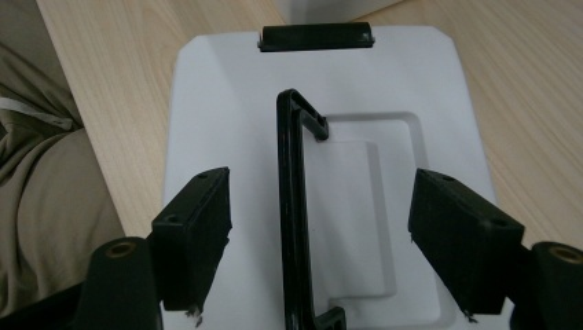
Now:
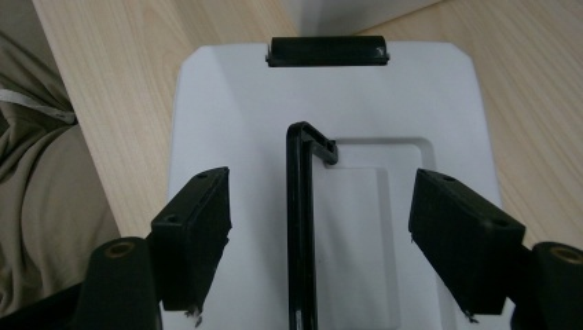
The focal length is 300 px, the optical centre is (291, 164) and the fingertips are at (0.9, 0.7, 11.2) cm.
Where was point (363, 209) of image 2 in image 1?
[355, 182]
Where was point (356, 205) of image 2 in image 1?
[348, 178]
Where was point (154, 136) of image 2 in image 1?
[152, 124]
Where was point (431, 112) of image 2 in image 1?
[416, 89]
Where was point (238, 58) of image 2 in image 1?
[231, 45]
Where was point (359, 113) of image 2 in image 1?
[348, 92]
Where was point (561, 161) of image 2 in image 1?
[547, 136]
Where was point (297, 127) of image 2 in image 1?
[286, 93]
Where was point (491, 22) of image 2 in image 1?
[470, 10]
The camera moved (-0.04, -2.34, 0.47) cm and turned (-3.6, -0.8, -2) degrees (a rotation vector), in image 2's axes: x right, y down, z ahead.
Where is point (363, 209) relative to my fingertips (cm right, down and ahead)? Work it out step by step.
Same point in image 1: (355, 182)
Lens distortion: small
With the camera's turn undone = (355, 182) rotated by (3.6, 0.8, 2) degrees = (359, 165)
Parallax in y = 165 − 209 = -44 px
Pixels from centre = 165 − 164 = 1 px
Depth = (focal length × move down − pixels from centre × move ahead) ÷ parallax = (300 × (-2.34) − 1 × 0.47) ÷ (-44) = (-702 − 0.47) ÷ (-44) = -702.47 ÷ (-44) = 16.0 cm
Right of the camera = (x − centre x) × depth ÷ focal length = (363 − 291) × 16.0 ÷ 300 = 3.8 cm
Down from the camera = (y − centre y) × depth ÷ focal length = (209 − 164) × 16.0 ÷ 300 = 2.4 cm
Offset = (right, down, depth) − fingertips = (3.8, 2.4, 16.0) − (0.9, 0.7, 11.2) = (2.9, 1.7, 4.8) cm
Would the fingertips close on that exact spot? no
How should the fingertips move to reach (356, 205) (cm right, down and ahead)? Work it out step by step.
Same point in image 1: (348, 178)
Lens distortion: small
With the camera's turn undone = (348, 178) rotated by (3.6, 0.8, 2) degrees = (352, 161)
Parallax in y = 161 − 205 = -44 px
Pixels from centre = 161 − 164 = -3 px
Depth = (focal length × move down − pixels from centre × move ahead) ÷ parallax = (300 × (-2.34) − (-3) × 0.47) ÷ (-44) = (-702 − (-1.41)) ÷ (-44) = -700.59 ÷ (-44) = 15.9 cm
Right of the camera = (x − centre x) × depth ÷ focal length = (356 − 291) × 15.9 ÷ 300 = 3.4 cm
Down from the camera = (y − centre y) × depth ÷ focal length = (205 − 164) × 15.9 ÷ 300 = 2.2 cm
Offset = (right, down, depth) − fingertips = (3.4, 2.2, 15.9) − (0.9, 0.7, 11.2) = (2.5, 1.5, 4.7) cm
Would the fingertips close on that exact spot? no
